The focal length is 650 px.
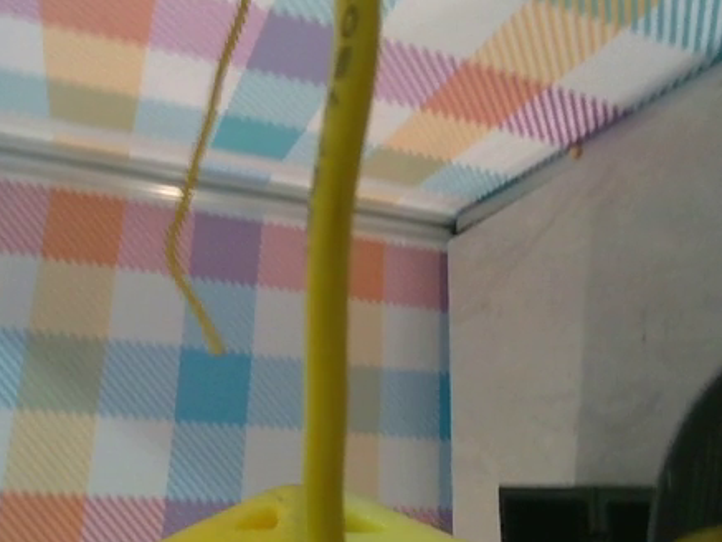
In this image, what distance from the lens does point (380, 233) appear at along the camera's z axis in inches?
35.71

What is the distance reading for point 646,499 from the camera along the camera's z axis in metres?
0.441

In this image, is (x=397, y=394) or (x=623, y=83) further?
(x=397, y=394)

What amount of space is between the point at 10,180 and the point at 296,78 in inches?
14.99

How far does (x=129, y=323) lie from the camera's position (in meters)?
0.746

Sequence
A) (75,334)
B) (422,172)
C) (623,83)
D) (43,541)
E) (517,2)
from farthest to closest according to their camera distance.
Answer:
(422,172) → (75,334) → (43,541) → (623,83) → (517,2)

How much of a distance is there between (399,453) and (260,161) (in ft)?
1.345

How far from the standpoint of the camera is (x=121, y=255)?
29.94 inches

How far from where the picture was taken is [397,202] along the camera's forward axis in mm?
881

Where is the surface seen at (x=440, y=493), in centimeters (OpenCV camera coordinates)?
(10.1, 28.8, 85.1)

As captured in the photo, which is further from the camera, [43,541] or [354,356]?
[354,356]

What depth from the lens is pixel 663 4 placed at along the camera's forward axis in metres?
0.496

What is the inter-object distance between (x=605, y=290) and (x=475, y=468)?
27.4 centimetres

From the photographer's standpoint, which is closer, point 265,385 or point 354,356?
point 265,385

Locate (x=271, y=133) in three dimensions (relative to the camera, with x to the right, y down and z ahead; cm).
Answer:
(-9.8, -15.0, 70.2)

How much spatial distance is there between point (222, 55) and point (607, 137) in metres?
0.370

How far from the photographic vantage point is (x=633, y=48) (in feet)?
1.800

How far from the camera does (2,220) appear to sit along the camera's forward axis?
71.5cm

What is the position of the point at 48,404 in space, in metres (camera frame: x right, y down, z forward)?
(-0.347, 0.148, 0.689)

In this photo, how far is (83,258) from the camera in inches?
29.19

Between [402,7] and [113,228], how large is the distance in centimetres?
44.7

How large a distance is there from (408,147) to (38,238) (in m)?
0.439

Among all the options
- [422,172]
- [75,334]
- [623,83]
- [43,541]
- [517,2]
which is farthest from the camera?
[422,172]
